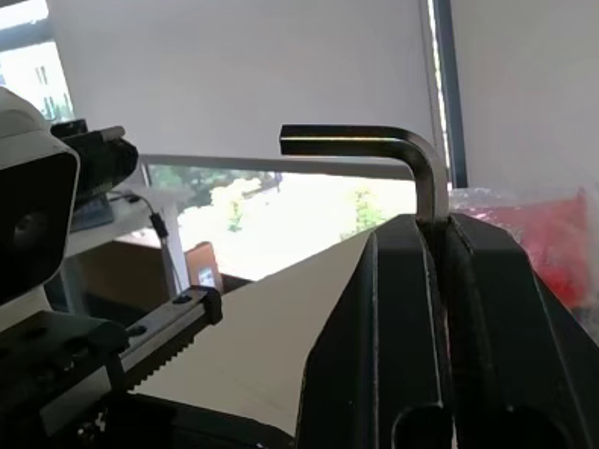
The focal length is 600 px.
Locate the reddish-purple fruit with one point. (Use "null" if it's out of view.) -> null
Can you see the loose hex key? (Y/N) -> Y
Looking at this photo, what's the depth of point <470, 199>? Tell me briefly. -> 65.4cm or so.
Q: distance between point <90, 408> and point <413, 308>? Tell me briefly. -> roughly 9.0cm
